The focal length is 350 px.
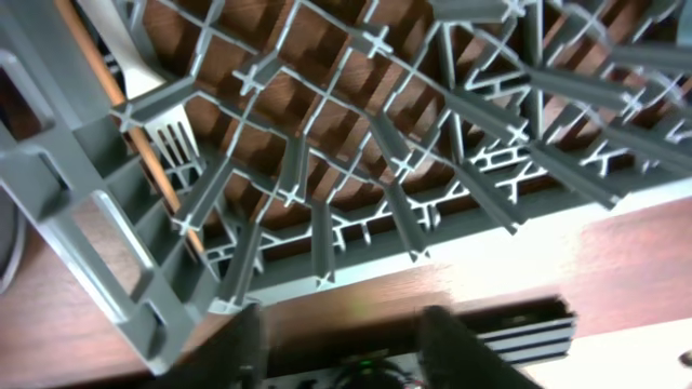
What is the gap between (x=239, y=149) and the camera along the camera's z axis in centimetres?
24.5

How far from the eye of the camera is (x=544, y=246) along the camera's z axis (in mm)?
310

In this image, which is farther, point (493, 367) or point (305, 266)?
point (305, 266)

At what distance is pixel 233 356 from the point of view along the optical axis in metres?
0.068

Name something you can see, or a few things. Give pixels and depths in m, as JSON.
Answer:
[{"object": "cream fork", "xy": [163, 134], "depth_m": 0.211}]

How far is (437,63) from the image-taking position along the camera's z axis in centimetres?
22.6

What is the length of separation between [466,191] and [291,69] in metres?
0.149

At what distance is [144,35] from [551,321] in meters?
0.397

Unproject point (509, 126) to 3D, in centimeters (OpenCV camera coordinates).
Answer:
(7.4, -3.0, 15.6)

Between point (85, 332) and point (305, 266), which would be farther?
point (85, 332)

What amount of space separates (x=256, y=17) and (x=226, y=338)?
0.197 metres

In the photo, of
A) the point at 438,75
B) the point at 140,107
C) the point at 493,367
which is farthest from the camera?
the point at 438,75

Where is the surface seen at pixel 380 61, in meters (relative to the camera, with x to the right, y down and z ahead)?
(0.024, -0.086, 0.227)

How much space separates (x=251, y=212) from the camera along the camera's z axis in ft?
0.880

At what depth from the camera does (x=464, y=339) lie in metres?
0.071

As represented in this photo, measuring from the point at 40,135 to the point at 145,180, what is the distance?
82 mm

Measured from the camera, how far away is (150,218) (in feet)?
0.740

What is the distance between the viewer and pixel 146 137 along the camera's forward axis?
21.7cm
